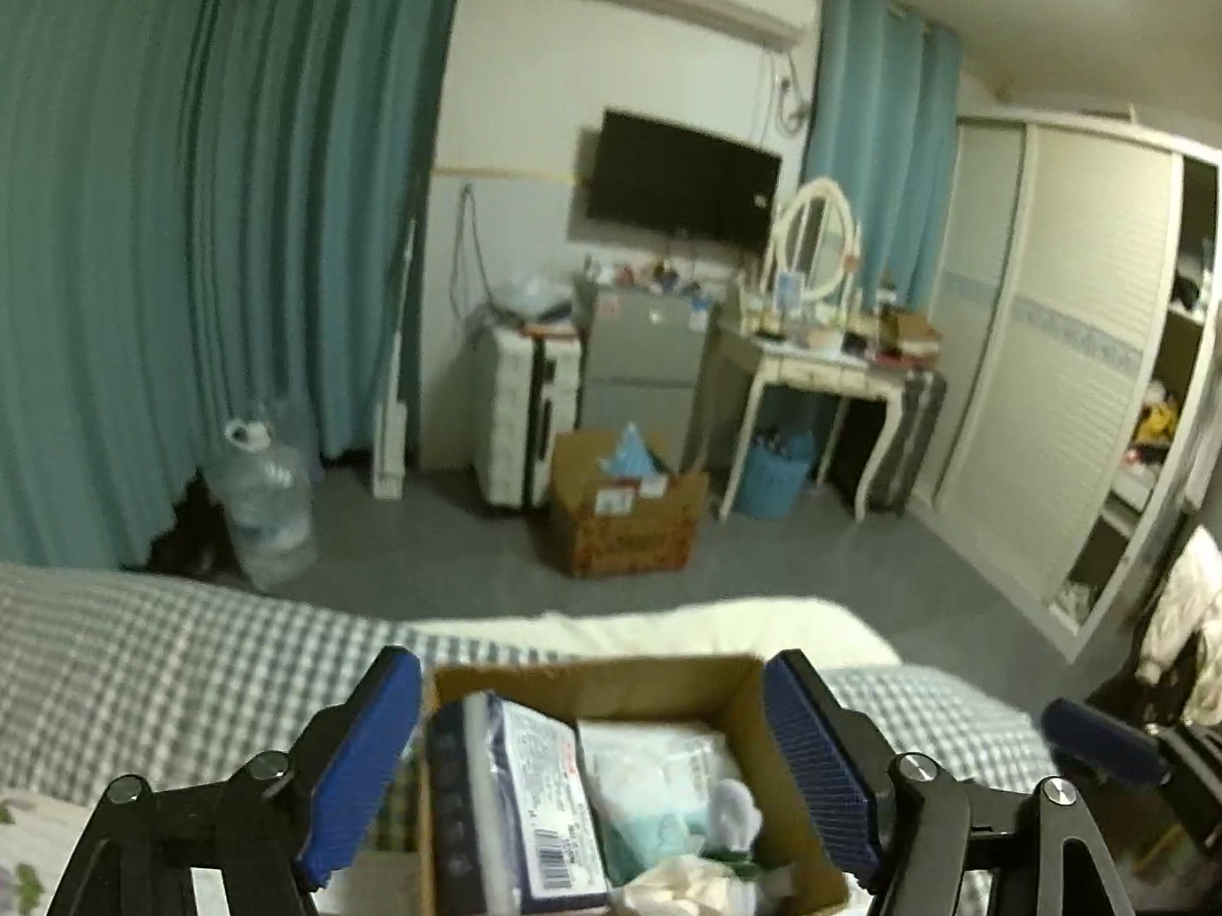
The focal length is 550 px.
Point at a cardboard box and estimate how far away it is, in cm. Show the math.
Location: (611, 523)
Edges: (551, 502), (705, 505)
Size in the image = sqrt((705 - 551)^2 + (505 - 502)^2) = 154 px
True size ≈ 46.7 cm
Distance from the camera = focal length * true size / size in the image = 550 * 46.7 / 154 = 166.8 cm
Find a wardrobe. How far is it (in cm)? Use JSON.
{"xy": [1039, 507], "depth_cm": 165.7}
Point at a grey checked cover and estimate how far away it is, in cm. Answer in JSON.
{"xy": [231, 659], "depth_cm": 38.1}
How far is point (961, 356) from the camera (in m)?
2.030
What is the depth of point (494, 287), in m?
1.847
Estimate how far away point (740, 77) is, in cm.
157.1
